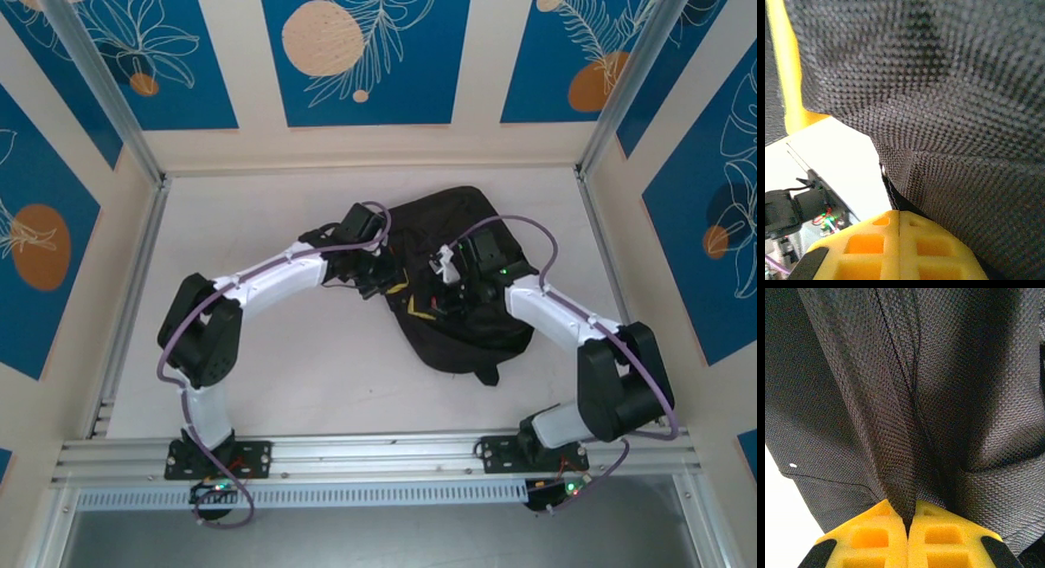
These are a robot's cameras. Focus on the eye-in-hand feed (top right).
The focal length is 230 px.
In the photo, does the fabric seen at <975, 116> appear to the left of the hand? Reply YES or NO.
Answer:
NO.
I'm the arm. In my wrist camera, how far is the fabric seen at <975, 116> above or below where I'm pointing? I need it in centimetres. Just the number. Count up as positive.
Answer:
5.6
